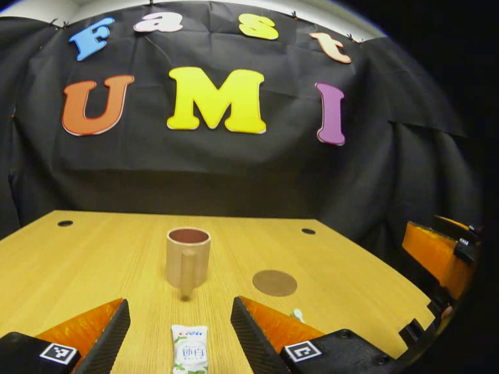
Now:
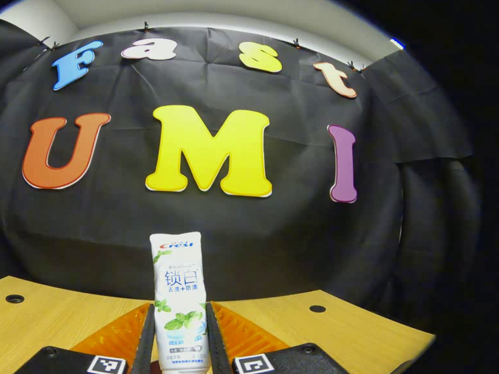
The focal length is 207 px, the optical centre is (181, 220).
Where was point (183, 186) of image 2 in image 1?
[195, 125]
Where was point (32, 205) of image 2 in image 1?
[74, 148]
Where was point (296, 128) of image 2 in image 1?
[289, 83]
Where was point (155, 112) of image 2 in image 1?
[171, 73]
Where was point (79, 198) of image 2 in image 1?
[114, 139]
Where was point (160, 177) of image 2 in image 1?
[178, 119]
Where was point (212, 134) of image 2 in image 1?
[217, 88]
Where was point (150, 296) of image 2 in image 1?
[172, 211]
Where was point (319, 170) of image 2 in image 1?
[308, 116]
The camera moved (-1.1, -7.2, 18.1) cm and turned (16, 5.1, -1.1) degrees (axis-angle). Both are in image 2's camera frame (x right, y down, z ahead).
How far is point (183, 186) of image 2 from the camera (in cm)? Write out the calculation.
Same point in image 1: (195, 125)
Lens distortion: too large to triangulate
Estimated depth ≈ 52.9 cm
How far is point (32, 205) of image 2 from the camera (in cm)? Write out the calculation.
Same point in image 1: (74, 148)
Lens distortion: too large to triangulate
Estimated depth ≈ 49.8 cm
